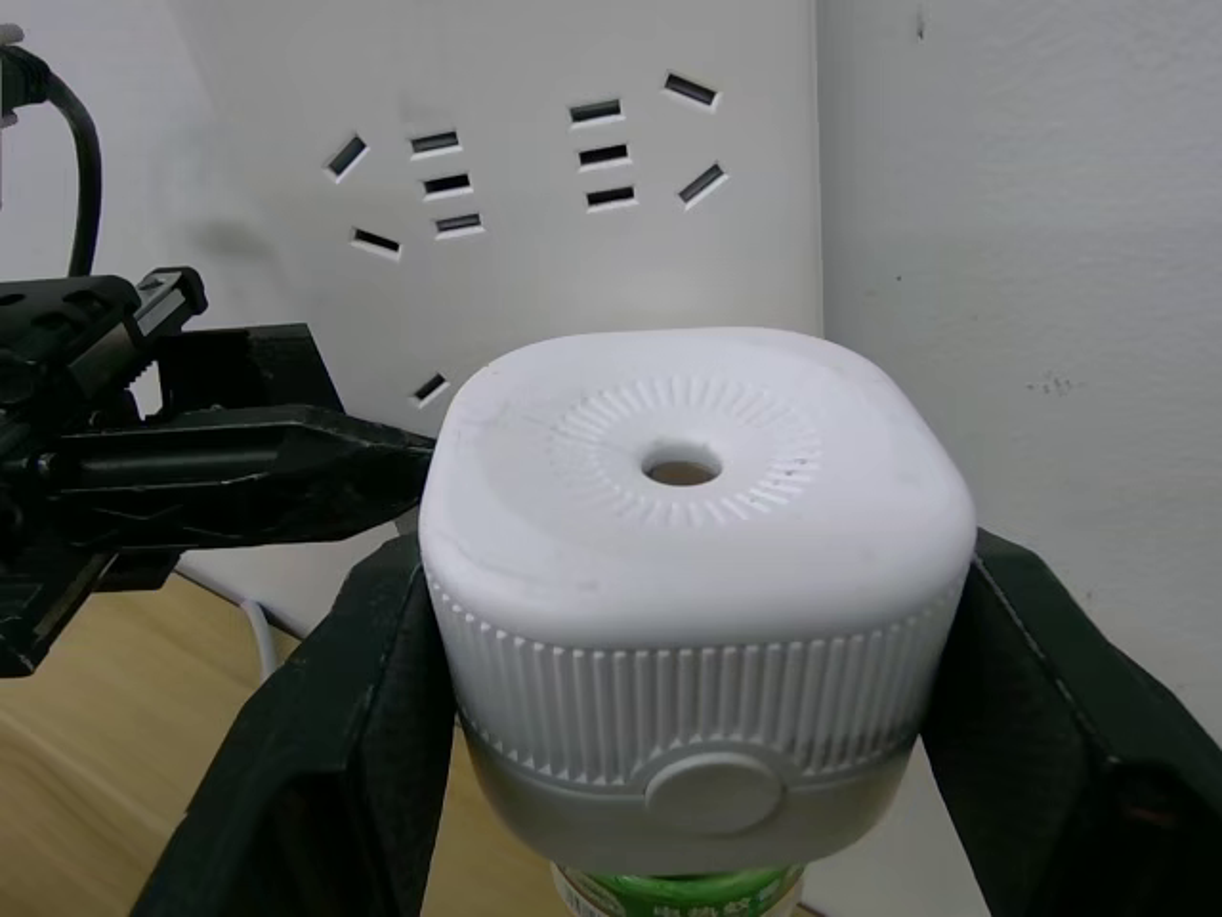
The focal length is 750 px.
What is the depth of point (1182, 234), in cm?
12.7
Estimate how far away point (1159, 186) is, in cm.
12.4
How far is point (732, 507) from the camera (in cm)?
7.3
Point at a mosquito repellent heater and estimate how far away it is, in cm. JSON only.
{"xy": [688, 554], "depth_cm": 6.7}
